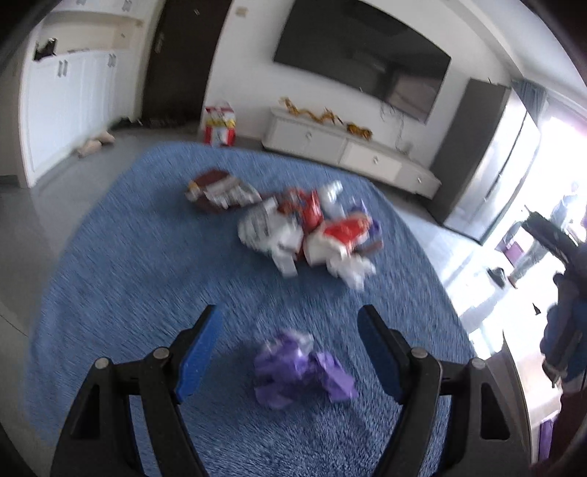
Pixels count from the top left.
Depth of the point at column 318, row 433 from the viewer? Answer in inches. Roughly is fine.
Around 6 inches

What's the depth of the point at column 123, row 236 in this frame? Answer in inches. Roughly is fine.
Around 9 inches

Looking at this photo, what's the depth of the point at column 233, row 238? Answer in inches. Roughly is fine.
Around 11 inches

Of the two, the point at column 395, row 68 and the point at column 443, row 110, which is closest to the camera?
The point at column 395, row 68

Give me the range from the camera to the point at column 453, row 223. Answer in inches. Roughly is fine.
Around 76 inches

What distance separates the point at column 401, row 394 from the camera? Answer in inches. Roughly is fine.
Around 2 inches

